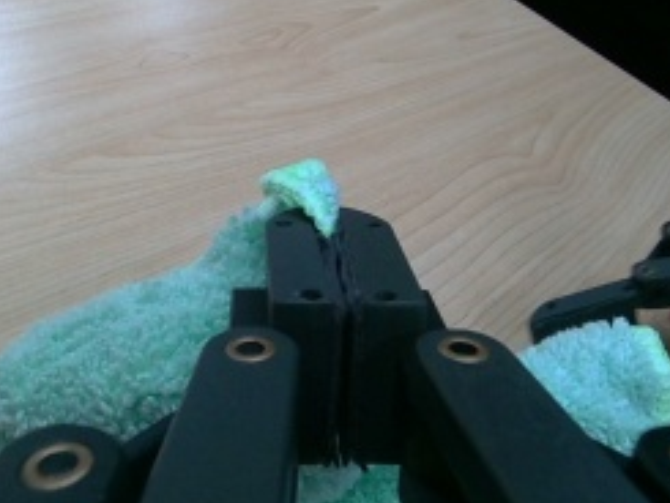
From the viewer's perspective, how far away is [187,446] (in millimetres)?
59

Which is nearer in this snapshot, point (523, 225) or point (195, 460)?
point (195, 460)

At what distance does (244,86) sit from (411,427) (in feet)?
0.898

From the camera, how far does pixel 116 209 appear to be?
0.790 ft

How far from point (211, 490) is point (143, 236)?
0.646 ft

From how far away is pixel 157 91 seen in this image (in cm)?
29.9

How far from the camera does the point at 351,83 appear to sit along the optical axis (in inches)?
14.06

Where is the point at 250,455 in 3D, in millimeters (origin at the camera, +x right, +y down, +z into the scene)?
(-9, 20, 58)

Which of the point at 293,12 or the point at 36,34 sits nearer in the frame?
the point at 36,34

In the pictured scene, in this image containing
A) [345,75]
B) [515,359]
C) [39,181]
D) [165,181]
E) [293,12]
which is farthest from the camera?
[293,12]

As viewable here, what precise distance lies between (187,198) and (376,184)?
9.7cm

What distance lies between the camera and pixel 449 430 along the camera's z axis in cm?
6.8

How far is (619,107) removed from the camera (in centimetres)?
44.2

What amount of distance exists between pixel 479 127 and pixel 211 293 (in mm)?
283

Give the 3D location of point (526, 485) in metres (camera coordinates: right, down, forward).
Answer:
(0.018, 0.022, 0.057)

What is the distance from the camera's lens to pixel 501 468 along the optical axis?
0.192 feet

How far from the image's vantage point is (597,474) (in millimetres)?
58

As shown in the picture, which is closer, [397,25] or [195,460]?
[195,460]

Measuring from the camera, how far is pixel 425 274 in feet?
0.891

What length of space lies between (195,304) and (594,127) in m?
0.367

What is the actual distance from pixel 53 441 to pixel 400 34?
40.3 cm

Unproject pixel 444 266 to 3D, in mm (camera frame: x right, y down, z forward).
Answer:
(50, 7, 279)

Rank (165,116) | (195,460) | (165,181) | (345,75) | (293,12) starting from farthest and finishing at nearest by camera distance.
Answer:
(293,12) > (345,75) > (165,116) > (165,181) > (195,460)
